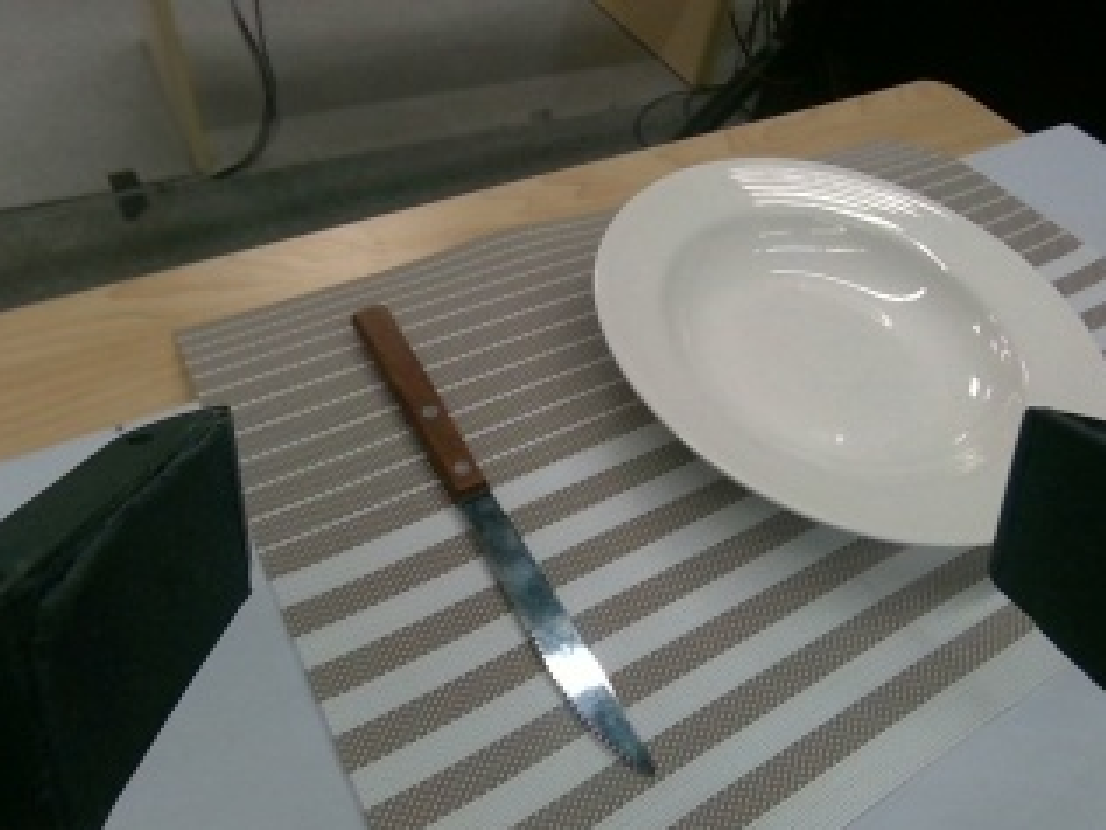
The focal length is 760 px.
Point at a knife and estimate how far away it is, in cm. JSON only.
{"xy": [572, 663], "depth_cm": 24.3}
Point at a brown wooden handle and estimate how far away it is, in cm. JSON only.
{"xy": [376, 323], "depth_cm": 31.2}
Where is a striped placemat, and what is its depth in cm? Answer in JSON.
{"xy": [813, 649], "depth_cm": 25.7}
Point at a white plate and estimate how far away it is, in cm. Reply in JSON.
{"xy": [841, 337], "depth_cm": 34.4}
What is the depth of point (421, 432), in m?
0.287
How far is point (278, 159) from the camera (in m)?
1.534
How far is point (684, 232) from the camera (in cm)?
34.3
